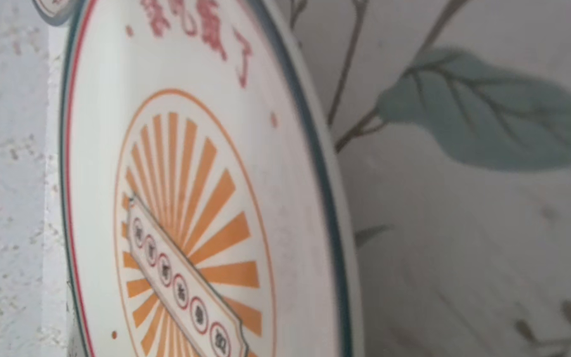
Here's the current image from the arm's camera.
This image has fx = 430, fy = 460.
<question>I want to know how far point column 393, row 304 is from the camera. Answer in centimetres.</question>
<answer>Approximately 8.0cm.</answer>
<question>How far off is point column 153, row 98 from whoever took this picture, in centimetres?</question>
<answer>Point column 153, row 98 sits about 13.9cm away.</answer>
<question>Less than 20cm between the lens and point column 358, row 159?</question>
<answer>yes</answer>
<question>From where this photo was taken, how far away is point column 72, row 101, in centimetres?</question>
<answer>Depth: 17.4cm.</answer>
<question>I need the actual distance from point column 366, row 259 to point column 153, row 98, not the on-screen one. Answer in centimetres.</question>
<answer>It comes to 8.7cm.</answer>
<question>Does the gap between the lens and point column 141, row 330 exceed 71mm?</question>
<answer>yes</answer>
